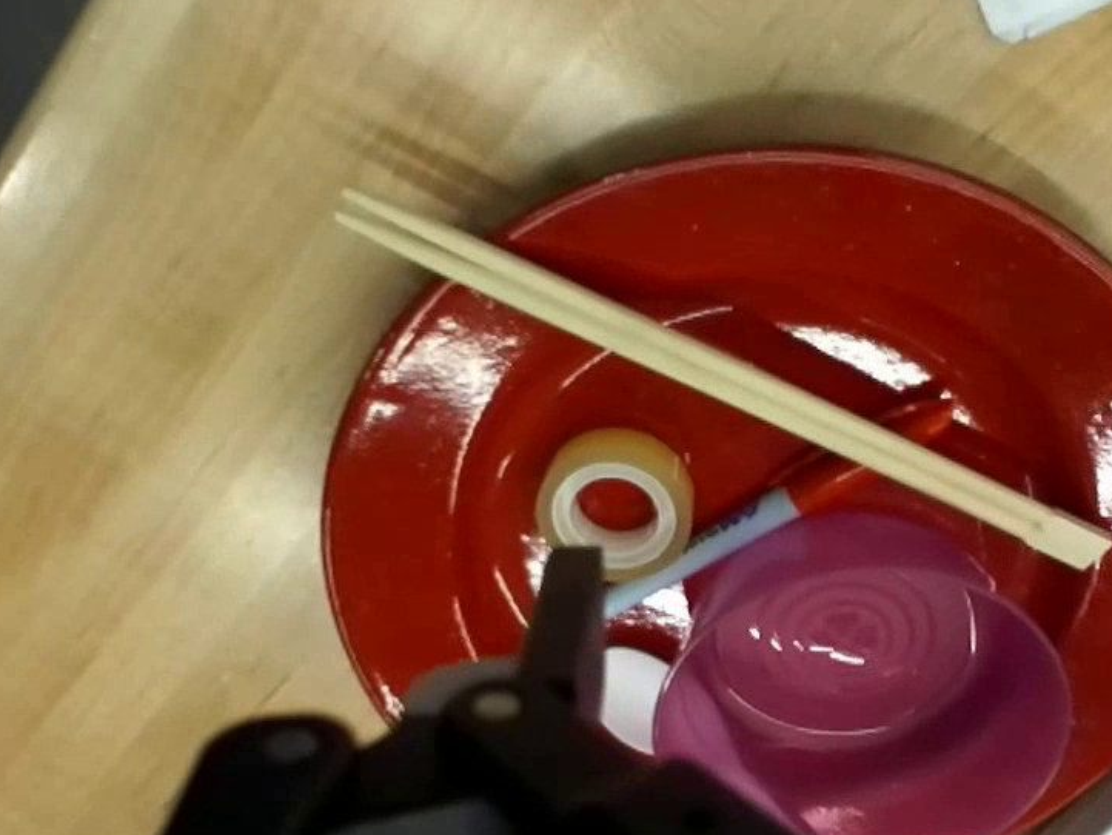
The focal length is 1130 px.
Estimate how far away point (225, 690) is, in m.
0.375
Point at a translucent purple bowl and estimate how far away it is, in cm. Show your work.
Position in the image: (858, 655)
Edges: (702, 588), (1049, 782)
Size in pixels = sqrt((1049 - 702)^2 + (782 - 588)^2) = 398 px
True size ≈ 11.9 cm
Depth = focal length * true size / size in pixels = 1130 * 11.9 / 398 = 33.8 cm
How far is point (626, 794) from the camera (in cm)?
9.3
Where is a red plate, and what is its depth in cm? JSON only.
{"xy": [1012, 261], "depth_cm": 28.2}
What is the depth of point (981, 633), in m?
0.355
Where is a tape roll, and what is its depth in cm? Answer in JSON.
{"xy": [661, 478], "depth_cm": 32.4}
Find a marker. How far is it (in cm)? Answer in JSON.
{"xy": [729, 535], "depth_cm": 33.6}
